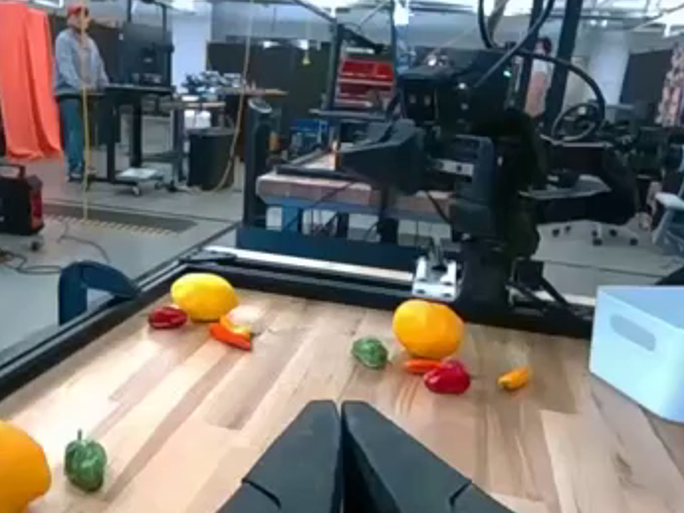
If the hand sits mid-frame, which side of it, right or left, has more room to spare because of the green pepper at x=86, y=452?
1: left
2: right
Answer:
2
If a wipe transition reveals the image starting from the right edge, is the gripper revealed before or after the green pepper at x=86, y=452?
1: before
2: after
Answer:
1
